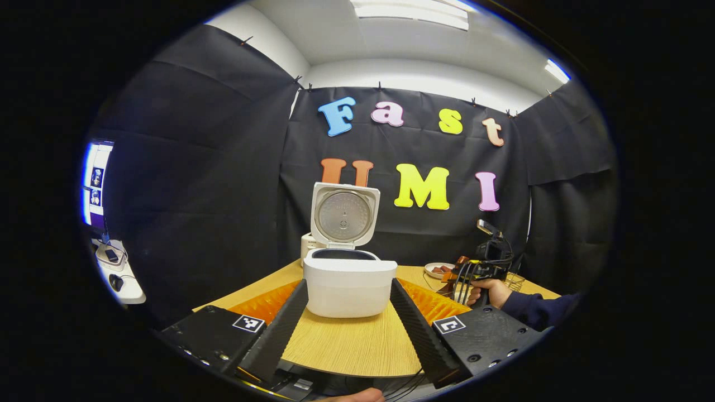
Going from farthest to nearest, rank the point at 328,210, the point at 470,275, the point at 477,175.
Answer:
the point at 477,175, the point at 328,210, the point at 470,275

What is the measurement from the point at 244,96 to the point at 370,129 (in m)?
0.830

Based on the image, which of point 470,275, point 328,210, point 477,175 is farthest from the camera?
point 477,175

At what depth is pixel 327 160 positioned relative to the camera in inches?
41.50

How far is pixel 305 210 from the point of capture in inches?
39.73

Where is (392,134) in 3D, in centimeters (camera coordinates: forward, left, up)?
(105.4, -22.3, 51.7)

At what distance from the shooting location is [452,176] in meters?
1.009

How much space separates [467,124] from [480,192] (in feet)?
1.924

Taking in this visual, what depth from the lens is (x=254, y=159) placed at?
2.740 ft

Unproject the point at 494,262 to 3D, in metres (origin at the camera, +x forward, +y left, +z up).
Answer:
(0.273, -0.288, -0.139)

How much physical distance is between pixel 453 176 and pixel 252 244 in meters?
1.293

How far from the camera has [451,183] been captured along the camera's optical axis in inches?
39.54

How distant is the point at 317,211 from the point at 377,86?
1212 mm

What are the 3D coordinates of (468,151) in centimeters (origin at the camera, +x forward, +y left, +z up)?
(99.6, -76.0, 41.8)

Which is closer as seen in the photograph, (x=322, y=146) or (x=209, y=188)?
(x=209, y=188)

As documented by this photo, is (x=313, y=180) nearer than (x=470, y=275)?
No

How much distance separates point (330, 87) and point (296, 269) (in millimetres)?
1390

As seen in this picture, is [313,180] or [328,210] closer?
[328,210]

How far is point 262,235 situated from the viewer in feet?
2.997

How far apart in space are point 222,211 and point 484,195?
1.504 meters

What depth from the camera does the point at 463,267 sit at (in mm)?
290

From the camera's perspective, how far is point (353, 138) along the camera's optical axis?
1060 mm

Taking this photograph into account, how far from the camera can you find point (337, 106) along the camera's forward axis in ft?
3.508
